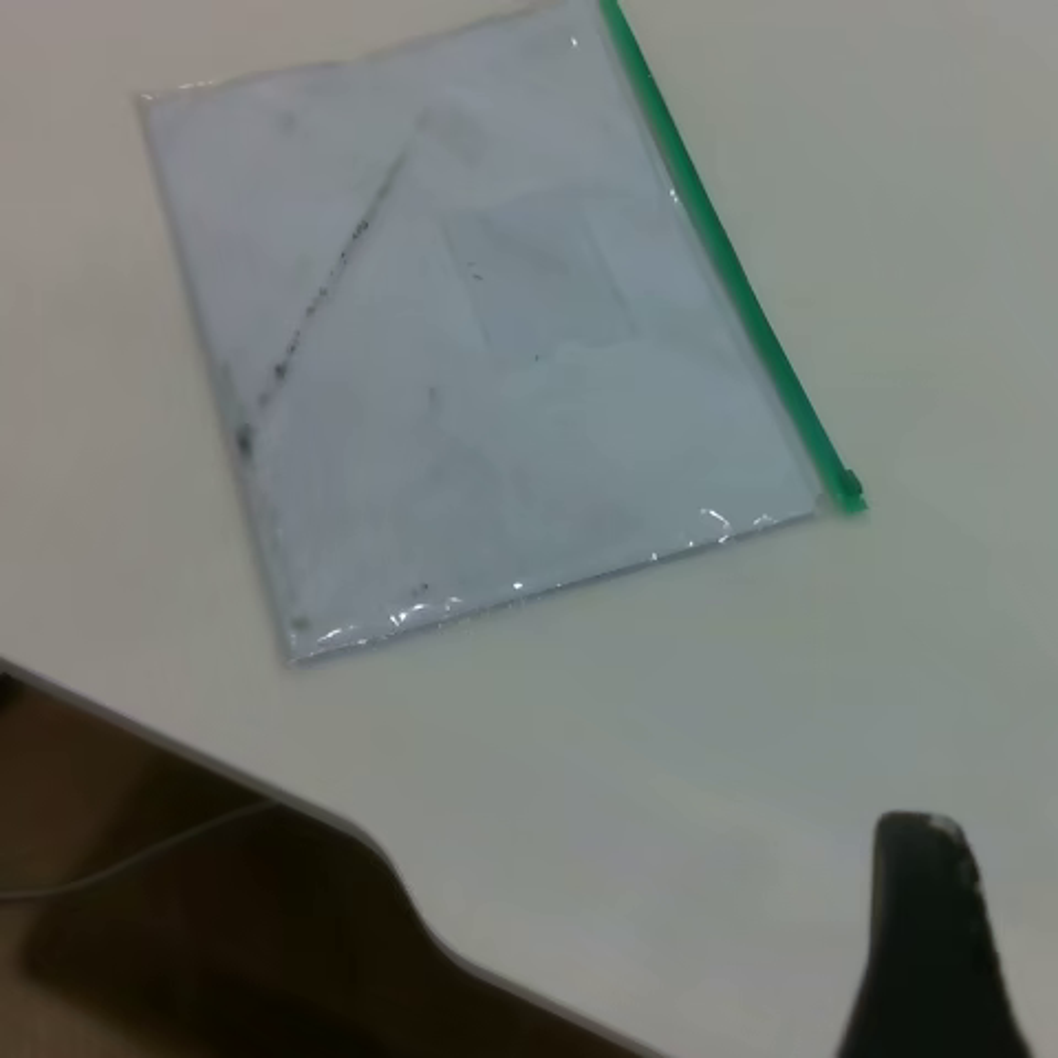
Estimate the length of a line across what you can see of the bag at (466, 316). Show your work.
Actual span ≈ 22.6 cm
Edge pixels: (211, 385), (709, 251)
Span in pixels = sqrt((709 - 211)^2 + (385 - 251)^2) = 516 px
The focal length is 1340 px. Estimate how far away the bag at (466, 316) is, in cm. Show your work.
Depth = focal length * actual span / span in pixels = 1340 * 22.6 / 516 = 58.7 cm
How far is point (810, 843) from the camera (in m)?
0.479
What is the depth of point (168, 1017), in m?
1.158
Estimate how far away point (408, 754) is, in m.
0.483
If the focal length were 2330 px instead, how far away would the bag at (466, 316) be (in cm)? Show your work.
Depth = focal length * actual span / span in pixels = 2330 * 22.6 / 516 = 102.1 cm
